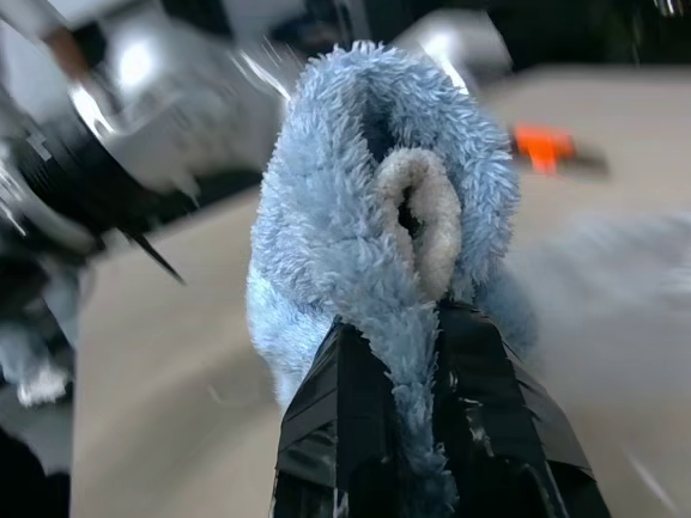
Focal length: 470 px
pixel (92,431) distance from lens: 29.3cm.
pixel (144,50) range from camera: 19.6cm.
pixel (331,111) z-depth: 7.4cm.
